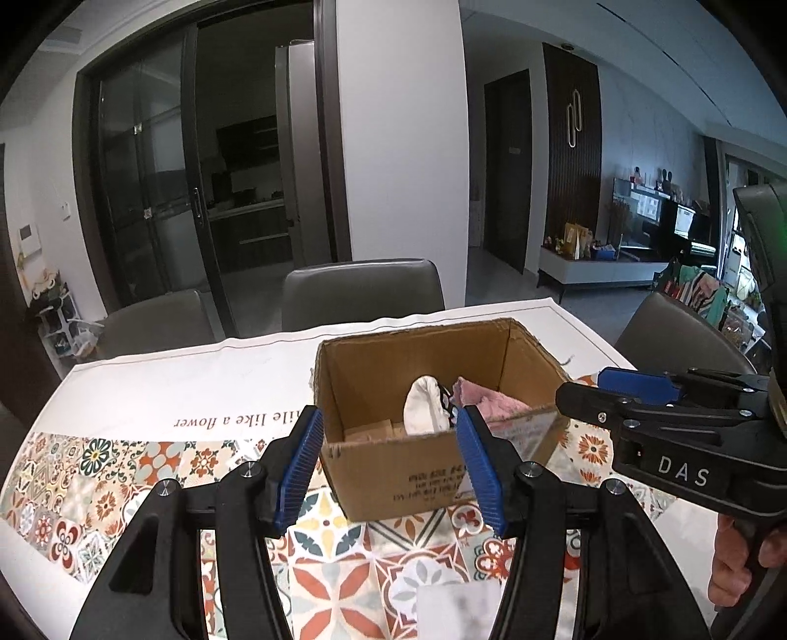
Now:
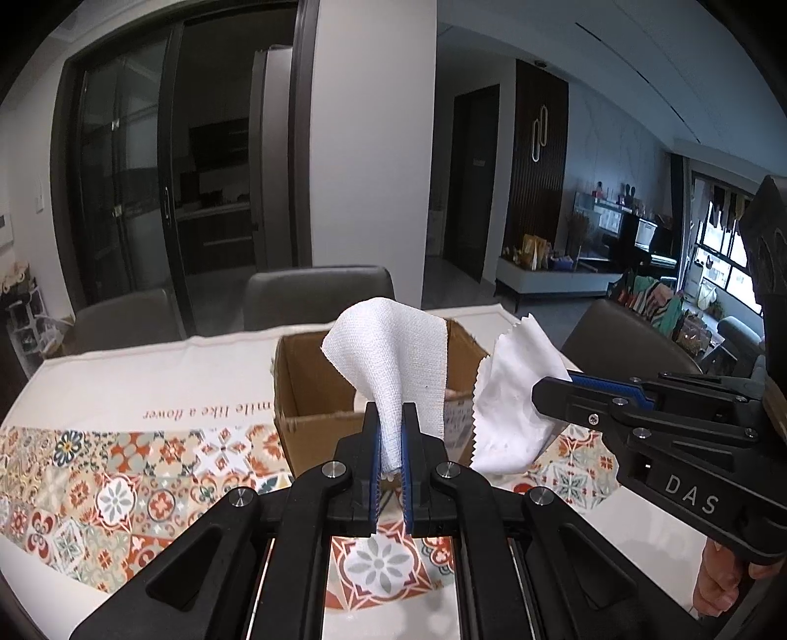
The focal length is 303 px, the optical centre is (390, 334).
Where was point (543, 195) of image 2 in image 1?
[582, 182]
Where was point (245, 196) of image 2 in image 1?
[279, 192]
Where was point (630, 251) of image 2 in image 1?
[671, 239]
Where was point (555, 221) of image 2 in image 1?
[595, 209]
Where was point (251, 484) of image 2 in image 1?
hidden
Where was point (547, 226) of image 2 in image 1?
[588, 215]
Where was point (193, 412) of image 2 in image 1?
[227, 421]
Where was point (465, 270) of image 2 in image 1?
[506, 260]
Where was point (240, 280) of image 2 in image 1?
[278, 277]
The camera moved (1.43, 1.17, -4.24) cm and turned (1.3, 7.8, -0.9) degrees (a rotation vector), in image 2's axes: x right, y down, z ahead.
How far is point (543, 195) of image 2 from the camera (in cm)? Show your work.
In image 1: (582, 182)
Lens distortion: too large to triangulate
Depth by eye: about 233.9 cm
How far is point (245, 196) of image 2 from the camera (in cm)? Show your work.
In image 1: (279, 192)
Lens distortion: too large to triangulate
Depth by eye: about 292.3 cm
